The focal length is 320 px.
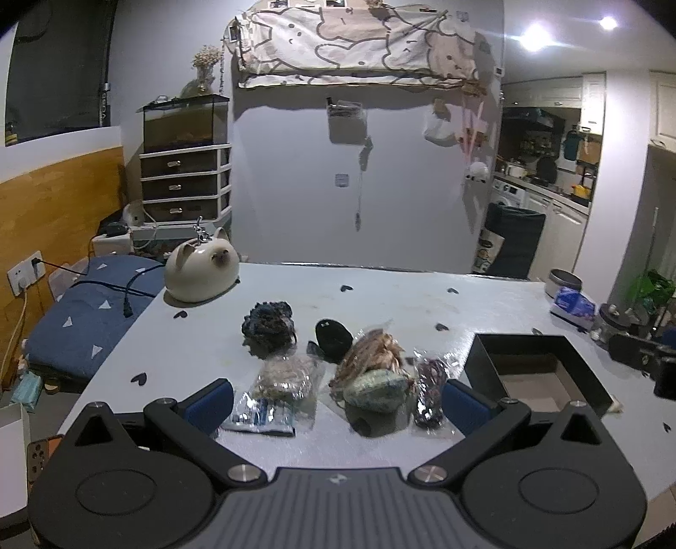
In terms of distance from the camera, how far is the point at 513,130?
273.9cm

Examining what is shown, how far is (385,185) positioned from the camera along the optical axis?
1.241m

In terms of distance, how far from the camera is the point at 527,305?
26.83 inches

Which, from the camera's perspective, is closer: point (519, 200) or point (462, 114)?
point (462, 114)

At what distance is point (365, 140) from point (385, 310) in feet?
2.806

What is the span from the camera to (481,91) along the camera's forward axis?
0.960 metres

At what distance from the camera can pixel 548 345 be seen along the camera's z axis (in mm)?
463

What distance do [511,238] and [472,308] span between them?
1.004 metres

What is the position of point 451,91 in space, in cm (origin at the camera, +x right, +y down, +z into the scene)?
(46.4, -88.3, 99.6)

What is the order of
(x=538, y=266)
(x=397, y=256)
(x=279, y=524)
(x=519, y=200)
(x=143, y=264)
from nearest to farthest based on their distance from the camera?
1. (x=279, y=524)
2. (x=143, y=264)
3. (x=397, y=256)
4. (x=538, y=266)
5. (x=519, y=200)

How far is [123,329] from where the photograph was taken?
69.4 cm

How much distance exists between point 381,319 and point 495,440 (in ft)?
1.743

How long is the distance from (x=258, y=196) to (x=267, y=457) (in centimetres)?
115.9

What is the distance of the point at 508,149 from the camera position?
2.854 metres

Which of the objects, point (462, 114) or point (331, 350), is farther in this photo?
point (462, 114)

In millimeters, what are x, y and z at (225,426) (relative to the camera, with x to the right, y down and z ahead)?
(-139, 148, 358)

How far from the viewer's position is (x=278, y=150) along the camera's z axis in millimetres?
1158

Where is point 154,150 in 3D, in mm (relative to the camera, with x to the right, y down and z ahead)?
(-688, -594, 933)

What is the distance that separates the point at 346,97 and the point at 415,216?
1.937ft

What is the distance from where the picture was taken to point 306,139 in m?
1.135

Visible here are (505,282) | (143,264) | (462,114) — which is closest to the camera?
(505,282)

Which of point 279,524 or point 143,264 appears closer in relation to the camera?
point 279,524

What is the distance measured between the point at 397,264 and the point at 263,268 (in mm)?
815
